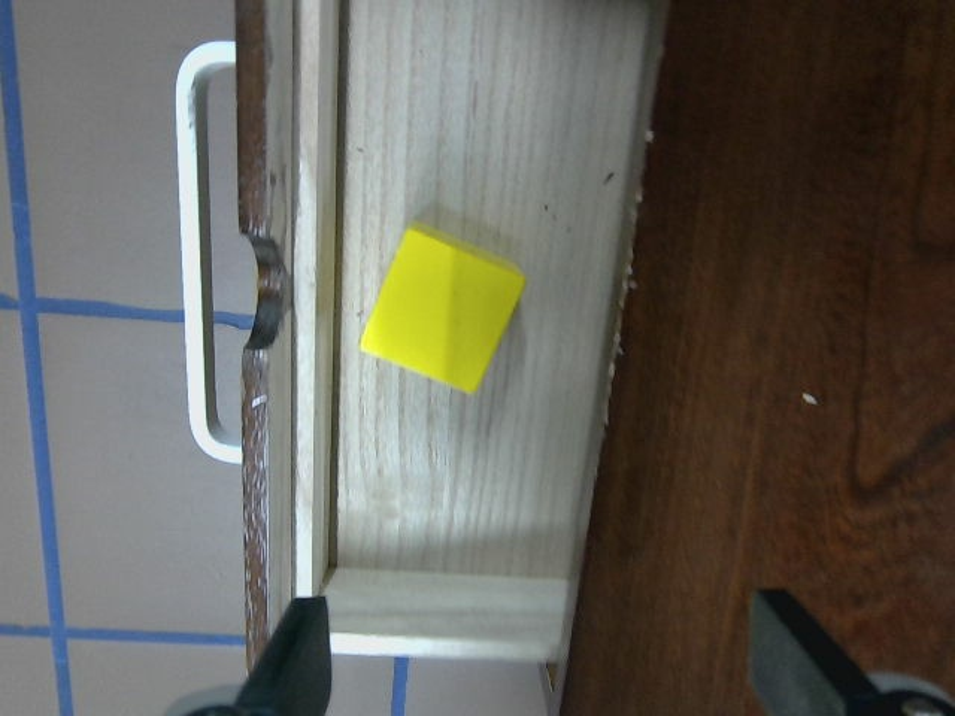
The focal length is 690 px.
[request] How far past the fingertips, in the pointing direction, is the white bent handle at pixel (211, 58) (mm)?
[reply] 102 millimeters
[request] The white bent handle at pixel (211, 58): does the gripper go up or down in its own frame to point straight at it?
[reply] Up
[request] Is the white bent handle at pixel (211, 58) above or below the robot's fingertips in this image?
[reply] Above
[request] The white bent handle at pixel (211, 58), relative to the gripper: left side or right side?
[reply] Left
